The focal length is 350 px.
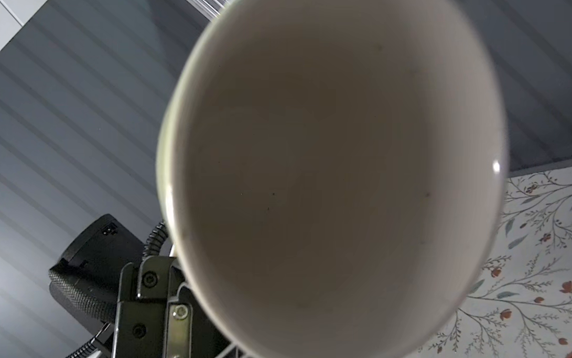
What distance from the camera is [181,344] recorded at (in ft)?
0.510

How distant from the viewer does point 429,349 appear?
516mm

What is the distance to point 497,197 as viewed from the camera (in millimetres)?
88

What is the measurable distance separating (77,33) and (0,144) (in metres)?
0.273

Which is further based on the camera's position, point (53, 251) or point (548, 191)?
point (53, 251)

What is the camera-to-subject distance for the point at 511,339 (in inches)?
16.59

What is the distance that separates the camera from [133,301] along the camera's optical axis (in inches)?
6.57

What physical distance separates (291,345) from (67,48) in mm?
893

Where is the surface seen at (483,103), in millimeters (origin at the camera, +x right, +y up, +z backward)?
(46, 16, -88)

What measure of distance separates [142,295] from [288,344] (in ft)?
0.378

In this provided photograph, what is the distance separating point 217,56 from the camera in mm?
70

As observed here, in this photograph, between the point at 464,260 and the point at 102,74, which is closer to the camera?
the point at 464,260

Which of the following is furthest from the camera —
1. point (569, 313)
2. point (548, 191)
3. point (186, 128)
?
point (548, 191)

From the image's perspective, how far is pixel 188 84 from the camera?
65 mm

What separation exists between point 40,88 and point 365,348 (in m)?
0.886

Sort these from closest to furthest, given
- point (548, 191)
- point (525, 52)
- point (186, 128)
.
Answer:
point (186, 128), point (525, 52), point (548, 191)

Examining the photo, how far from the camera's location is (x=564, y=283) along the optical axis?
416 millimetres

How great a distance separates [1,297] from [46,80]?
17.12 inches

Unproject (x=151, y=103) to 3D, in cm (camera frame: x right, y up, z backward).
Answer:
(-30.4, 15.6, -79.5)

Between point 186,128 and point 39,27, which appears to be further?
point 39,27

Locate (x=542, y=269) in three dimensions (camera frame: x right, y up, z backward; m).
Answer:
(0.322, -0.109, -0.454)

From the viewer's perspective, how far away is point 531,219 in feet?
1.731

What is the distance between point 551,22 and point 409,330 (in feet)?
1.660
